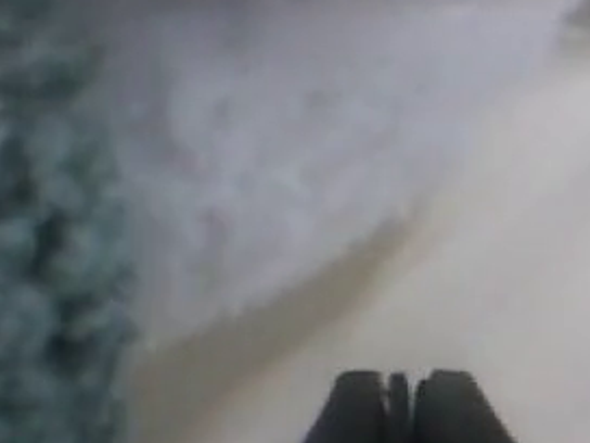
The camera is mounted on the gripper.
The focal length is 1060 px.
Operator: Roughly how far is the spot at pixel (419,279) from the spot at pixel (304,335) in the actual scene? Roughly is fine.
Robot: Straight line: 24 mm.
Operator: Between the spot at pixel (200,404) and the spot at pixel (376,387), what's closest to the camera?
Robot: The spot at pixel (376,387).
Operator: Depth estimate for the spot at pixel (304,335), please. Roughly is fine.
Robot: Its depth is about 191 mm.
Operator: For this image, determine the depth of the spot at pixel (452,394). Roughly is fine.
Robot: I'd say 108 mm.
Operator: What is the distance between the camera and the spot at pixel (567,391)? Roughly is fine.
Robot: Around 188 mm.
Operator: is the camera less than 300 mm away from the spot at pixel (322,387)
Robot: Yes.
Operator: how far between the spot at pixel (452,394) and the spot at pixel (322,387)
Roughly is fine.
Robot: Somewhere around 82 mm.
